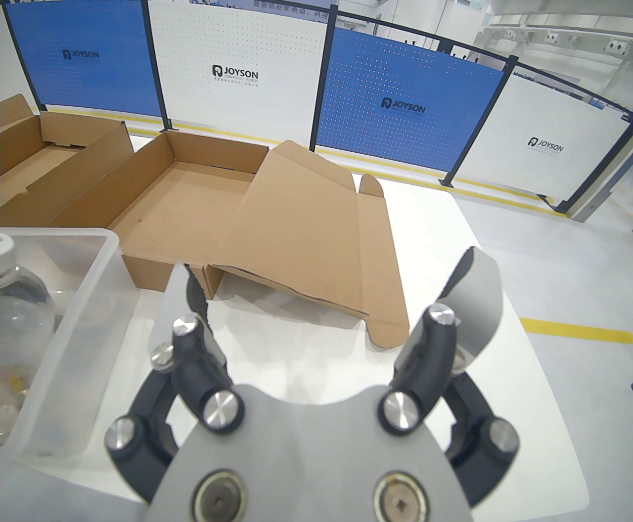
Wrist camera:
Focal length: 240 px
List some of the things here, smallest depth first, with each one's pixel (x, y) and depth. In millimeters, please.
1. open cardboard box: [287, 217], 354 mm
2. white partition panel: [241, 72], 1963 mm
3. blue partition panel: [384, 98], 2018 mm
4. white partition panel: [536, 138], 2062 mm

